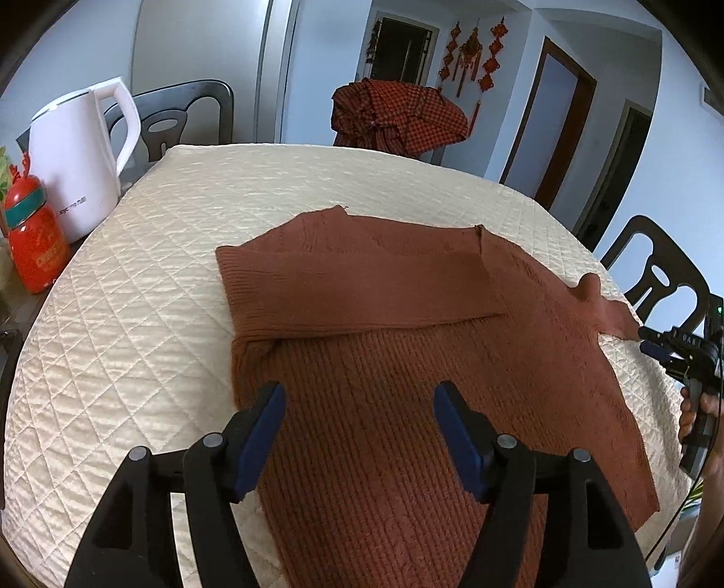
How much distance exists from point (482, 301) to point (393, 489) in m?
0.178

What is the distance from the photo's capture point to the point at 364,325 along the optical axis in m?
0.186

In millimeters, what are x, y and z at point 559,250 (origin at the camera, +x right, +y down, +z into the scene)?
(358, -104, 393)

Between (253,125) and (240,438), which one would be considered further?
(253,125)

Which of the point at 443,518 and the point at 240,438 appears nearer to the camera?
the point at 240,438

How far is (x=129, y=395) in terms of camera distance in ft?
0.409

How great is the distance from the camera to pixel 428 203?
1.273ft

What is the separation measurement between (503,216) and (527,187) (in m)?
2.997

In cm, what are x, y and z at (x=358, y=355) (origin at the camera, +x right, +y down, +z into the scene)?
(0.0, 2.8, 17.1)

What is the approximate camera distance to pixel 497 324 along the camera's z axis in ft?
0.709

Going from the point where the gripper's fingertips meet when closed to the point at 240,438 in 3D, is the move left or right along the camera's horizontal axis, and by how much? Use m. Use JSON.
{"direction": "left", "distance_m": 0.036}

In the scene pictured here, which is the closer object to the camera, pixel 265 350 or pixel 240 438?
pixel 240 438

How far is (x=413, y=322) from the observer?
0.199 metres

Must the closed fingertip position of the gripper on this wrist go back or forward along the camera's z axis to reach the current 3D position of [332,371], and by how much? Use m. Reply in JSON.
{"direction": "forward", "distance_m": 0.030}

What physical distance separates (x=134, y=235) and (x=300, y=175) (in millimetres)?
257

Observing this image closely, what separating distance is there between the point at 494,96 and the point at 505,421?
2.809 meters

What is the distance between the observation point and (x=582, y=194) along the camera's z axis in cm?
207.6

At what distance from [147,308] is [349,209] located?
248 millimetres

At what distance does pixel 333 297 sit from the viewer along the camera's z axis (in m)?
0.199

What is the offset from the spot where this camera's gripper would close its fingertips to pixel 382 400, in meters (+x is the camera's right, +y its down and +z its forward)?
(0.014, 0.017, 0.021)

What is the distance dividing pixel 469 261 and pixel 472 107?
287.9 cm

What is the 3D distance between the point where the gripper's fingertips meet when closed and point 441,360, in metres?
0.075

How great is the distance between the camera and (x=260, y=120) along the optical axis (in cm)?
82.7

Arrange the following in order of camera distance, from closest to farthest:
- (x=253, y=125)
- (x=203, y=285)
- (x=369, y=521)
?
1. (x=369, y=521)
2. (x=203, y=285)
3. (x=253, y=125)

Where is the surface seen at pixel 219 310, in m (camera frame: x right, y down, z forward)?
(-0.101, 0.001, 0.186)

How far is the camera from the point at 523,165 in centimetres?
233.2

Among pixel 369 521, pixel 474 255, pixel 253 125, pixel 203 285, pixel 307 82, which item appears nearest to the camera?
pixel 369 521
